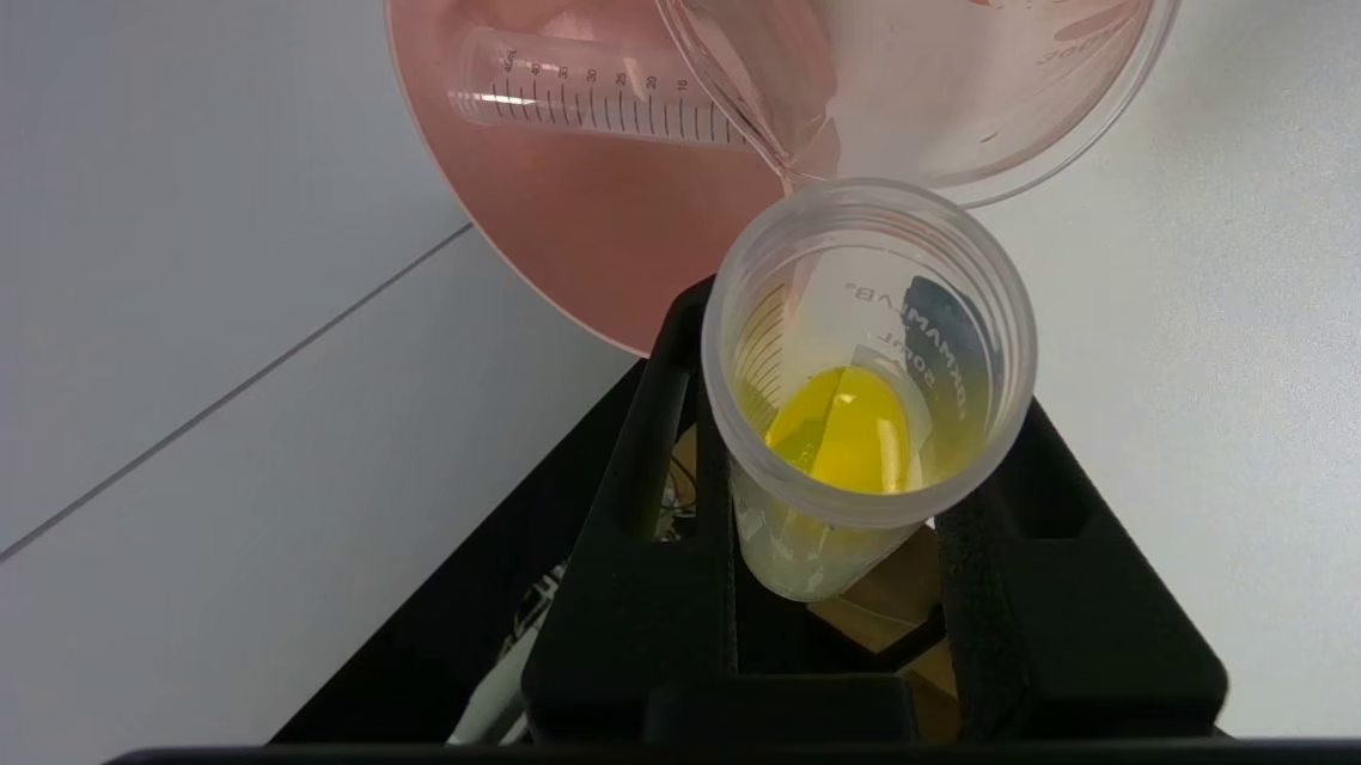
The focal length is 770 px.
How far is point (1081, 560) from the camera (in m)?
0.075
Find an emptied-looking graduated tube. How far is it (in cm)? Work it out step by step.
Pixel: (566, 85)
Edges: (598, 133), (608, 44)
Size in the image = √((608 − 598)² + (133 − 44)²) = 90 px
Real size ≈ 2.7 cm
Depth = focal length × real size / size in the image = 770 × 2.7 / 90 = 23.1 cm
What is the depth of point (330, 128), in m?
0.316
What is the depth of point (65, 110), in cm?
22.9
